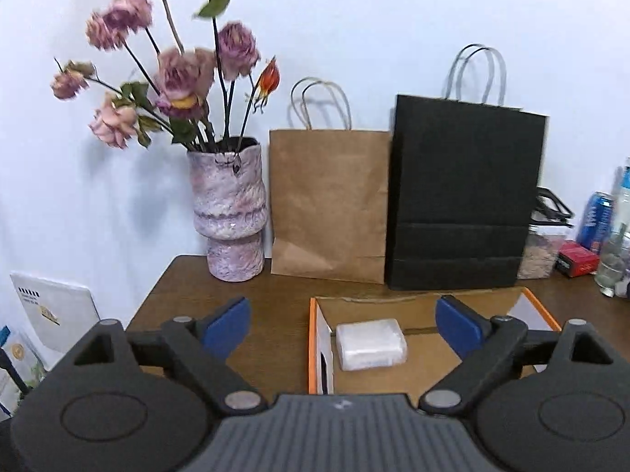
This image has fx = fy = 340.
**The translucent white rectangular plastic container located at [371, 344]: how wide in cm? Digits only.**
9.0

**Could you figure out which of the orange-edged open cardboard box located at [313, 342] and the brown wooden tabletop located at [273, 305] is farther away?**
brown wooden tabletop

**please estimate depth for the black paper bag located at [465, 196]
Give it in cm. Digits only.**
54.1

